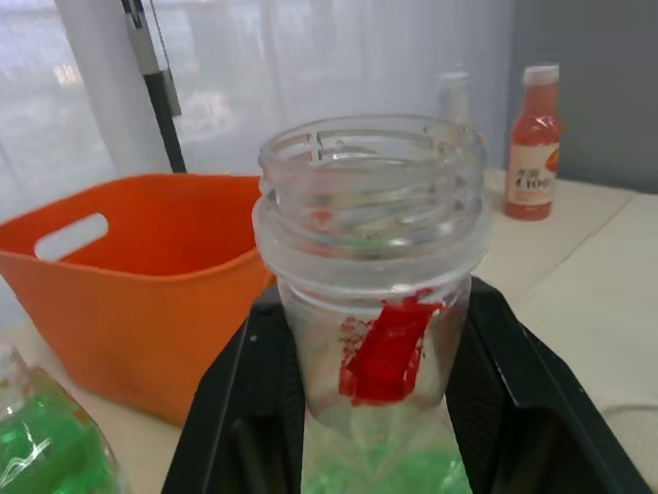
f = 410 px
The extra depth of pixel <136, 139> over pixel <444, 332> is 56 cm.
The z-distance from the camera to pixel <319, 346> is 7 cm.
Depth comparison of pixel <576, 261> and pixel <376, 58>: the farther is pixel <376, 58>.
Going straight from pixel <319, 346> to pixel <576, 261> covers 49 cm.
